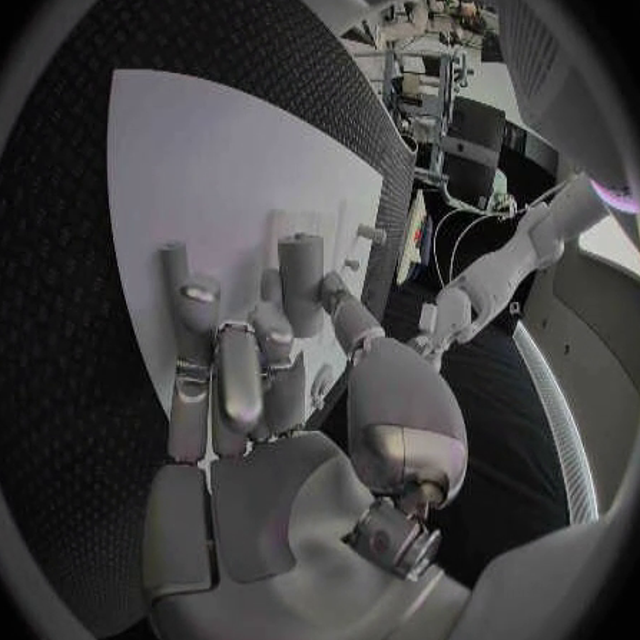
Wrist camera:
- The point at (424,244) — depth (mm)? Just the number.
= 1528
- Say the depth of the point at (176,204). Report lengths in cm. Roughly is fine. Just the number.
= 8
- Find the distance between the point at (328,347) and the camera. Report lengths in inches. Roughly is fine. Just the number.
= 13
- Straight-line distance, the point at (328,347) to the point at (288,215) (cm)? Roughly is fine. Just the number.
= 22
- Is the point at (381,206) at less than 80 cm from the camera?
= Yes
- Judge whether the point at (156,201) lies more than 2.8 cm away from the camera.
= Yes
